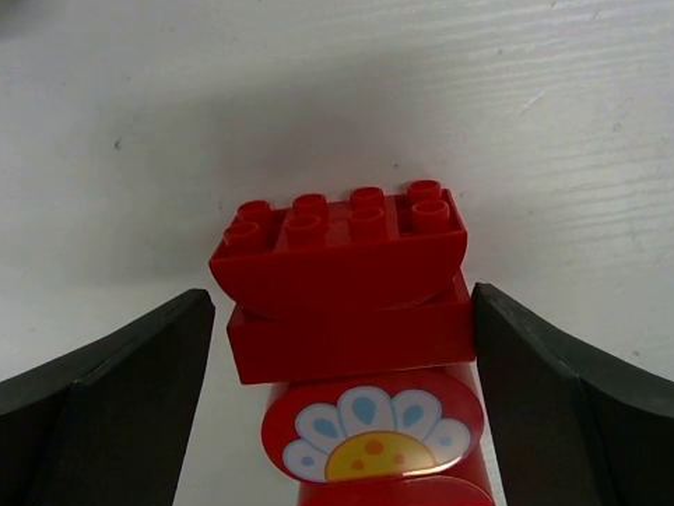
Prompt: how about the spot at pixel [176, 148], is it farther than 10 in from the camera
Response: Nope

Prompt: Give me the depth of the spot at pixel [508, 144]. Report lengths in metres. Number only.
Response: 0.153

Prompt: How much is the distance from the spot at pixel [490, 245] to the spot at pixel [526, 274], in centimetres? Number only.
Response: 1.6

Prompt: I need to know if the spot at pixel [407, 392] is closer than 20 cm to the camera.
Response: Yep

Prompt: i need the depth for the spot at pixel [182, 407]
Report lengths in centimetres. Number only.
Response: 12.6

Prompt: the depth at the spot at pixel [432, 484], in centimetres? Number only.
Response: 15.1

